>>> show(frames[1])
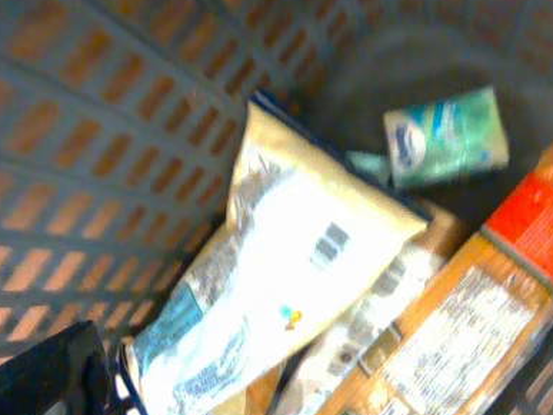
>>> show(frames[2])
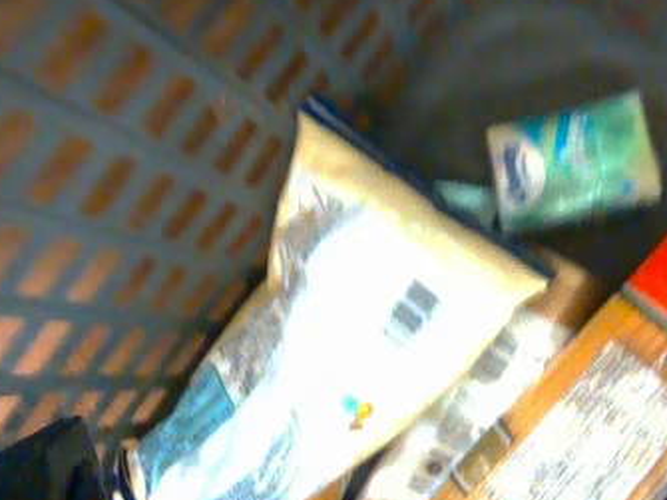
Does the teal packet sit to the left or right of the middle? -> Right
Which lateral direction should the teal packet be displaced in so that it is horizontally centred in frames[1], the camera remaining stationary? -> Left
